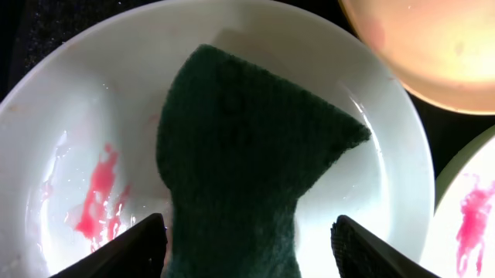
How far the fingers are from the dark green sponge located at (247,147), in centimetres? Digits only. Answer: 3.3
